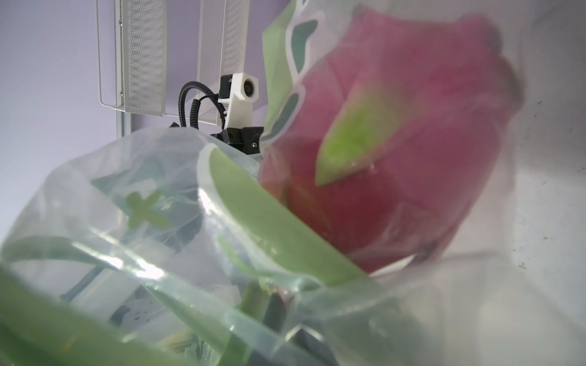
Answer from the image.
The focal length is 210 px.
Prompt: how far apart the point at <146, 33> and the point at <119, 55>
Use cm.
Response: 13.5 cm.

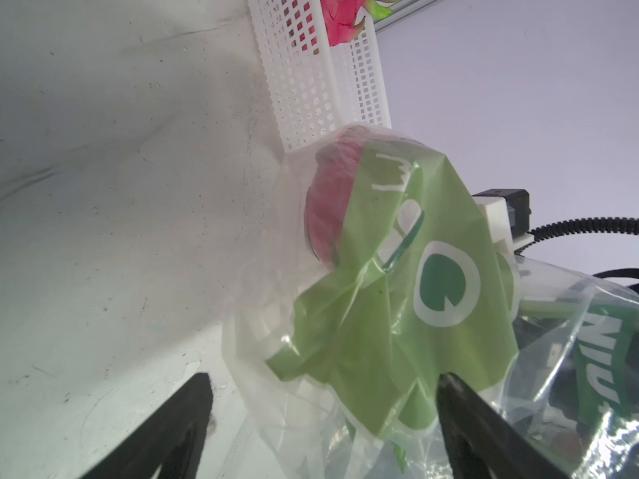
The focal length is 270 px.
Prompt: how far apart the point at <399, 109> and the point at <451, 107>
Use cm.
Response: 13.0 cm.

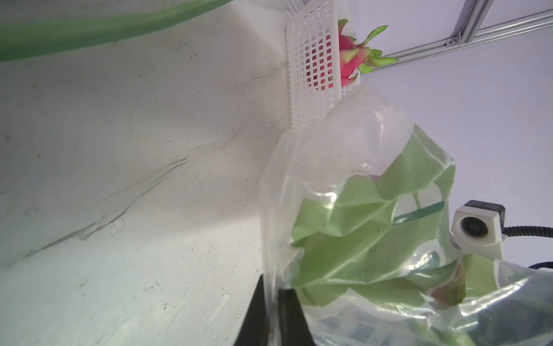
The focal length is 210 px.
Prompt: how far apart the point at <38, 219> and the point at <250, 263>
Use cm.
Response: 21.6 cm.

